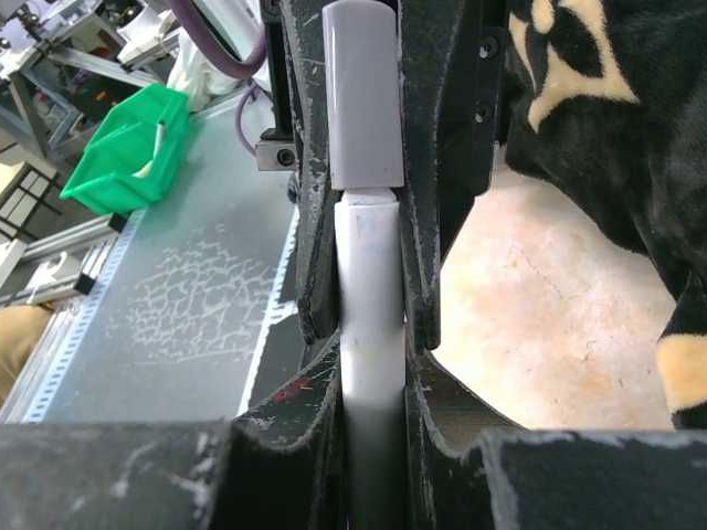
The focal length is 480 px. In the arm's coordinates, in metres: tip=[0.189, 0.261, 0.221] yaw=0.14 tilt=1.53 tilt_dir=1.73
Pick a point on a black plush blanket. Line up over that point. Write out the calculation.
Black plush blanket: pixel (683, 105)
Going straight down, the gripper lands at: (532, 484)
Gap right in the image ≈ 0.128 m
Gap up in the image ≈ 0.124 m
Image right, in the arm's axes = (cos(yaw), sin(yaw)) = (cos(0.14), sin(0.14)) = (0.990, 0.140)
Image up, in the arm's axes = (-sin(yaw), cos(yaw)) = (-0.140, 0.990)
Move = gap right · image right + gap up · image up = 0.128 · (0.990, 0.140) + 0.124 · (-0.140, 0.990) = (0.109, 0.141) m
Goal = tip + move = (0.189, 0.261) + (0.109, 0.141) = (0.298, 0.402) m
Distance to move = √(0.109² + 0.141²) = 0.178 m
Lined up before moving (within 0.02 m)? 0.178 ≥ 0.02, so no
